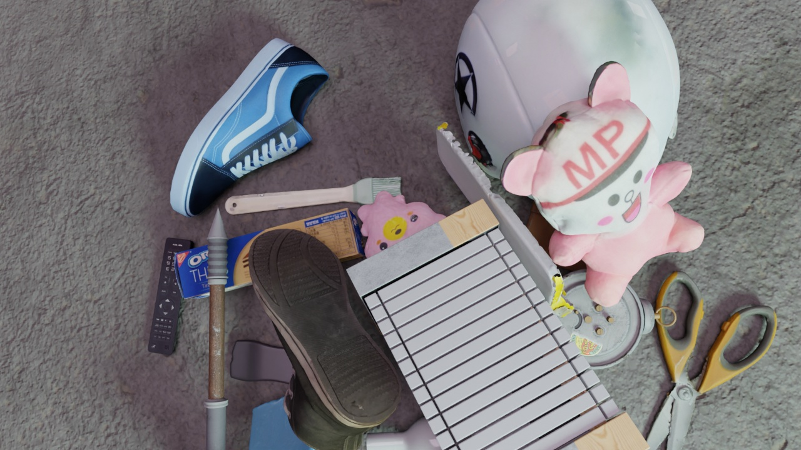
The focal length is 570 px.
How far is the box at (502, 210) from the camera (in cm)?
57.7
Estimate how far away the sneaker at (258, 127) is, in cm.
66.8
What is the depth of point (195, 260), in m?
0.629
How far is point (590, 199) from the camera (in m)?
0.475
